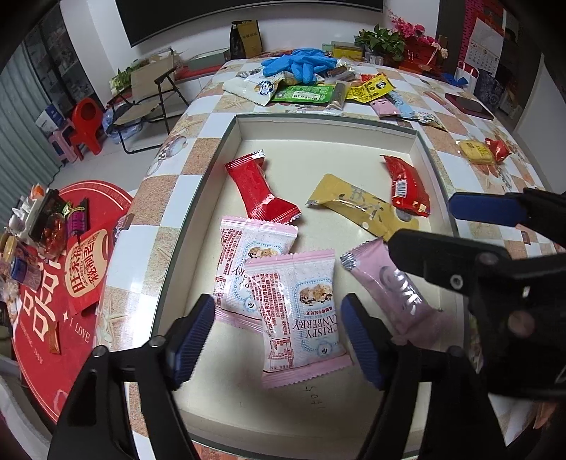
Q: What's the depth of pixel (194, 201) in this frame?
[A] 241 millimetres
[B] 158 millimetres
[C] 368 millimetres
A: [B]
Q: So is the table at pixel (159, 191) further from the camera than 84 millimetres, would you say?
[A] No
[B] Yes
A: [B]
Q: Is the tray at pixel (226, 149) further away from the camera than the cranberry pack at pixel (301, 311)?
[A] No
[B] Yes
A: [B]
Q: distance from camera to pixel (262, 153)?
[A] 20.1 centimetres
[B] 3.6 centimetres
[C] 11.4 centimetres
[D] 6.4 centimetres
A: [A]
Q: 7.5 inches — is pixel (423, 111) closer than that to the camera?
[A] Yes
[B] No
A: [B]
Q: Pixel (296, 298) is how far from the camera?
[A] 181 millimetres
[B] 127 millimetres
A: [B]
